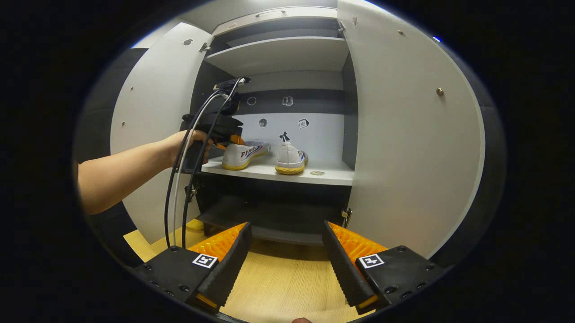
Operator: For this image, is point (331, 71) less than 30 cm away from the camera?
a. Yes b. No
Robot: b
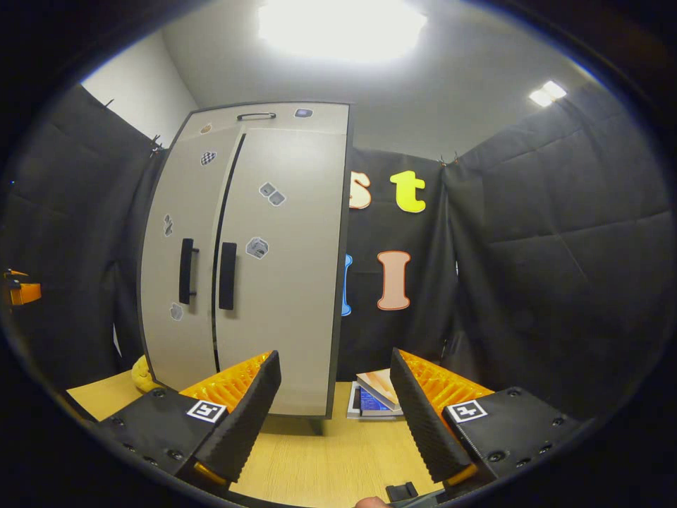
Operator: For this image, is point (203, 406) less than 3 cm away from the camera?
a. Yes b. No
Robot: b
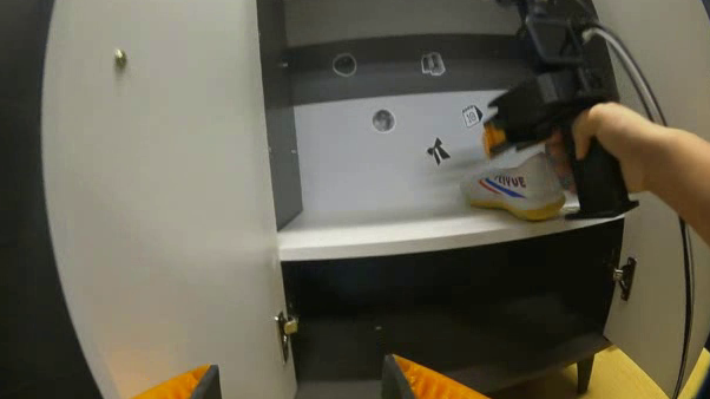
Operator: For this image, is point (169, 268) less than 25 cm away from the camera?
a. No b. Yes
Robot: b
